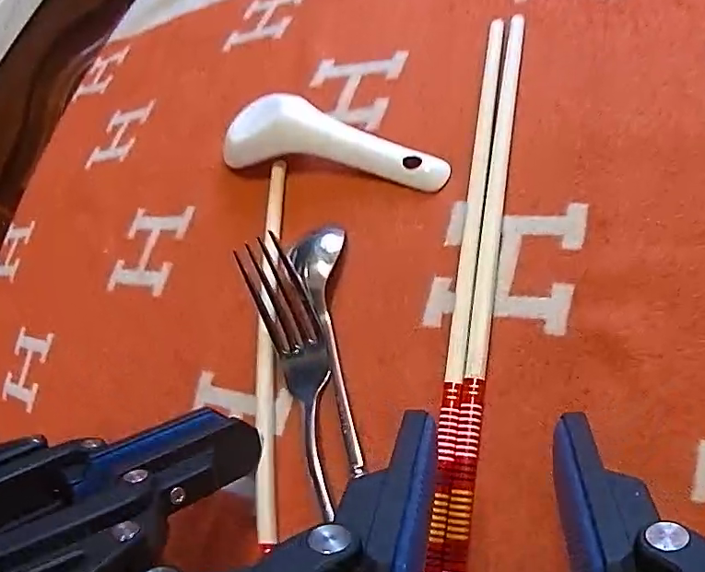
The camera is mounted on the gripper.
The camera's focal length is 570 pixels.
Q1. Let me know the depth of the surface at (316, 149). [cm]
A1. 21.7

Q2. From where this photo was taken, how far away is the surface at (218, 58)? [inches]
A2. 12.1

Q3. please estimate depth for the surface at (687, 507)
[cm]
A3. 11.8

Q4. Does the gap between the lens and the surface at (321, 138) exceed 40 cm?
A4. No.

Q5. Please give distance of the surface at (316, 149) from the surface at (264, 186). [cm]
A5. 3.4

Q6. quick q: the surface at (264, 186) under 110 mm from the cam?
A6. No.

